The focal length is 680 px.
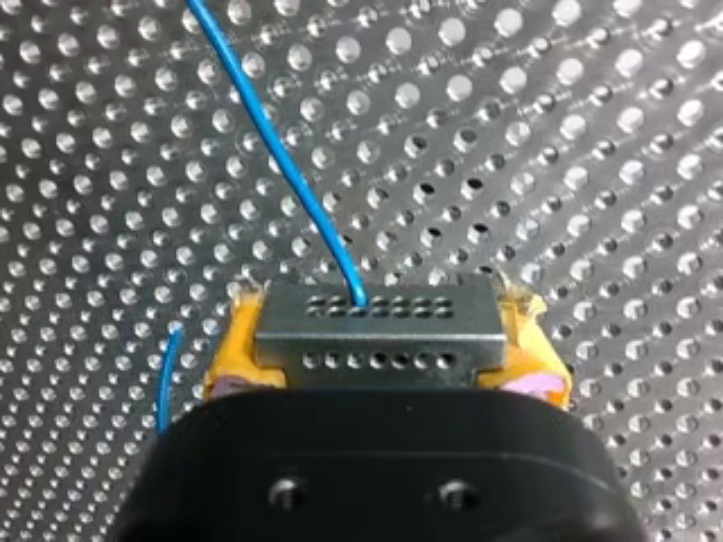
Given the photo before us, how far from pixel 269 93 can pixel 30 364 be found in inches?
8.96

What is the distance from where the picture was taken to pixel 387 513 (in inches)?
2.82

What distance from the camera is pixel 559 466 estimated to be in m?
0.077

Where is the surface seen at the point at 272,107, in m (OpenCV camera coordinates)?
(-0.036, -0.067, 0.282)

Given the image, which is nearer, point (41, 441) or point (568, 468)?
point (568, 468)

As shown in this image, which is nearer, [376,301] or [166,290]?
[376,301]

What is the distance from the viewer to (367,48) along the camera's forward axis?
260mm

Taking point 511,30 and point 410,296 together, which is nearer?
point 410,296

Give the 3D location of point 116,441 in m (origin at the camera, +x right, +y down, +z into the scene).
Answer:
(-0.144, 0.100, 0.402)

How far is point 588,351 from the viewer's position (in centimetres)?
29.6

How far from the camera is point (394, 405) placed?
86mm

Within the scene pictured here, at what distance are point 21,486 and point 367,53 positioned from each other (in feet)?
1.206

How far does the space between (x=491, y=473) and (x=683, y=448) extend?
0.270 meters

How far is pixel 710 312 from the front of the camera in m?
0.272

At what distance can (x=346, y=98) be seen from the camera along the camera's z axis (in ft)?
0.888

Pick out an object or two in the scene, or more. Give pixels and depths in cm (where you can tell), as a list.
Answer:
- blue cable (276, 159)
- grey connector (376, 317): 11.8 cm

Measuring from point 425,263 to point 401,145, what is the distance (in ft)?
0.173

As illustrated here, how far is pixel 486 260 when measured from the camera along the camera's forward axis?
0.939ft
